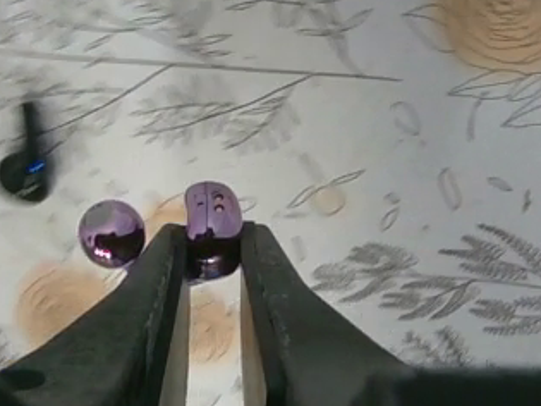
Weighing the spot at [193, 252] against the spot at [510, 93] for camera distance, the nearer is the spot at [193, 252].
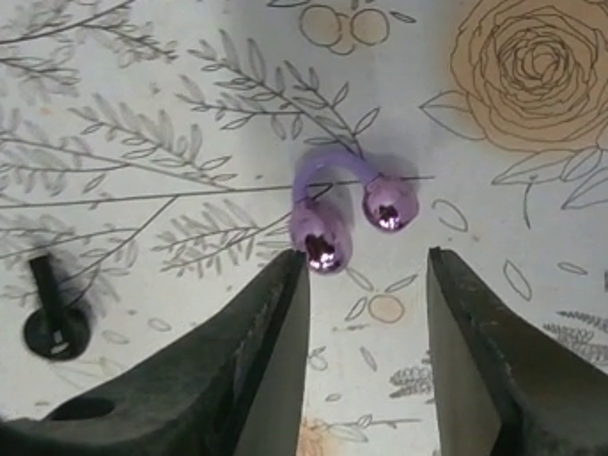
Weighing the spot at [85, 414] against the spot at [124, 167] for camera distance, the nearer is the spot at [85, 414].
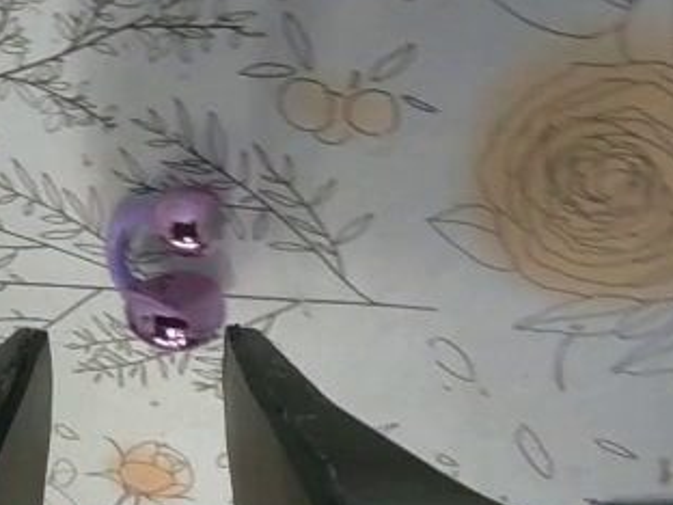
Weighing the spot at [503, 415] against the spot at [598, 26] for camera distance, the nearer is the spot at [598, 26].
